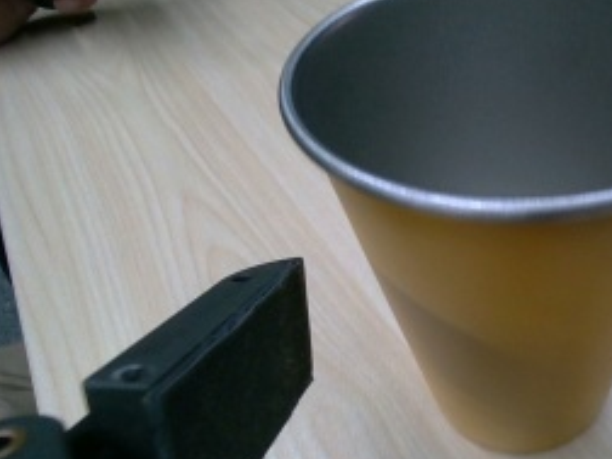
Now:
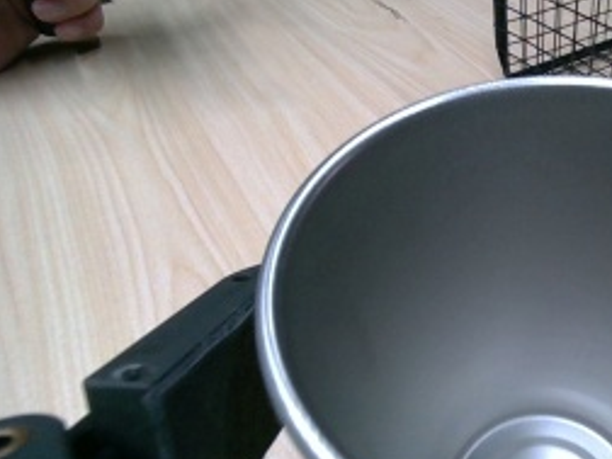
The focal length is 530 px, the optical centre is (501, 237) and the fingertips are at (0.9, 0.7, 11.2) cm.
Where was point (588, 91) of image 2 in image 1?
out of view
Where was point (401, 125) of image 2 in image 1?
[377, 4]
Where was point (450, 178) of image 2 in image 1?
[421, 53]
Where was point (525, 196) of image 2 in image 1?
[485, 74]
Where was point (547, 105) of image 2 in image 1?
out of view
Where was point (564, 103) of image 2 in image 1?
out of view
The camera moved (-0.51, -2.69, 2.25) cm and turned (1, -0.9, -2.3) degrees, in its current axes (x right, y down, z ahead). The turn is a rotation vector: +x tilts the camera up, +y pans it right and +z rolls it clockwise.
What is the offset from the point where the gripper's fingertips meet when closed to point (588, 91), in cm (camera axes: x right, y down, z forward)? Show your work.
In image 1: out of view, so can't triangulate
Depth by eye ≈ 8.6 cm
Right of the camera = (x - centre x) × depth / focal length = (588 - 501) × 8.6 / 530 = 1.4 cm
Down from the camera = (y - centre y) × depth / focal length = (91 - 237) × 8.6 / 530 = -2.4 cm
Offset = (right, down, depth) - fingertips = (1.4, -2.4, 8.6) - (0.9, 0.7, 11.2) = (0.5, -3.1, -2.6) cm
Between the fingers? no
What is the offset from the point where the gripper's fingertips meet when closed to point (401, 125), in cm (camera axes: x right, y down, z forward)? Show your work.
In image 1: (377, 4)
Lens distortion: small
Corrected for the turn = (377, 4) rotated by (-1, 0.9, 2.3) degrees = (396, 11)
Shift in y = 11 - 125 = -114 px
Pixels from centre = 11 - 237 = -226 px
Depth = (focal length × move down - pixels from centre × move ahead) / shift = (530 × (-2.69) - (-226) × 2.25) / (-114) = (-1425.7 - (-508.5)) / (-114) = -917.2 / (-114) = 8.0 cm
Right of the camera = (x - centre x) × depth / focal length = (401 - 501) × 8.0 / 530 = -1.5 cm
Down from the camera = (y - centre y) × depth / focal length = (125 - 237) × 8.0 / 530 = -1.7 cm
Offset = (right, down, depth) - fingertips = (-1.5, -1.7, 8.0) - (0.9, 0.7, 11.2) = (-2.4, -2.4, -3.2) cm
Between the fingers? no
